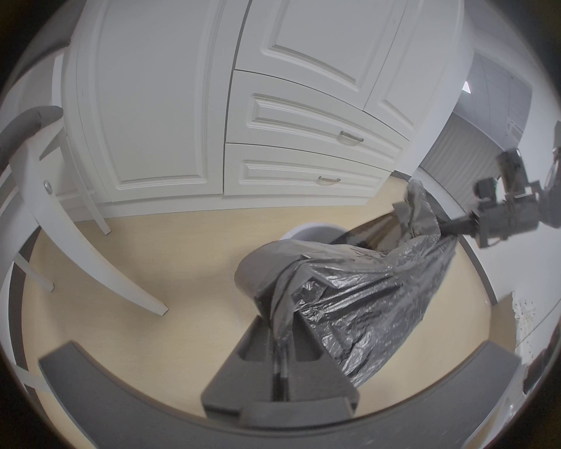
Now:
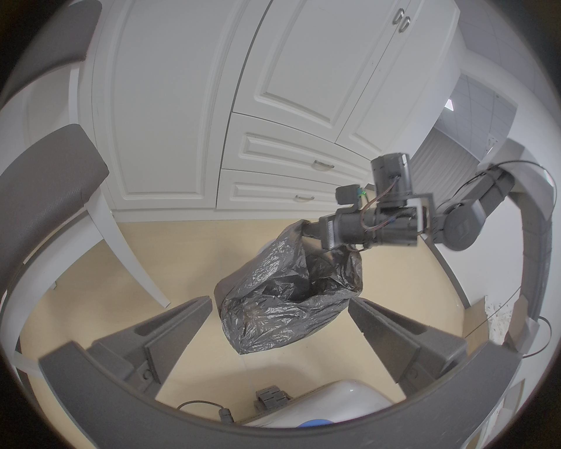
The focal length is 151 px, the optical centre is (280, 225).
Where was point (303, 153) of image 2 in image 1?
[326, 122]
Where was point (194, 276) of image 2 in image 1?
[197, 277]
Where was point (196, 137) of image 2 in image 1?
[192, 104]
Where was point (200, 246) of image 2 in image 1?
[205, 240]
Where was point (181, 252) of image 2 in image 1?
[183, 248]
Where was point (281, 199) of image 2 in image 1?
[301, 182]
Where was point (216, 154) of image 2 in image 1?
[219, 124]
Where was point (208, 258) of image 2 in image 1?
[214, 255]
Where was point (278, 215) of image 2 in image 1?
[298, 202]
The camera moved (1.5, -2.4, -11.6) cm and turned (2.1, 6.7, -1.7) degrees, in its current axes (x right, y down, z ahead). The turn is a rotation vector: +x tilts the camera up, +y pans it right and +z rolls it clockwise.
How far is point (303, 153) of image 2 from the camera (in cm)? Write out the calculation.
In image 1: (326, 122)
Lens distortion: too large to triangulate
Estimated depth ≈ 53.1 cm
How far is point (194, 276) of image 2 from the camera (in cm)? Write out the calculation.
In image 1: (197, 277)
Lens distortion: too large to triangulate
Estimated depth ≈ 45.7 cm
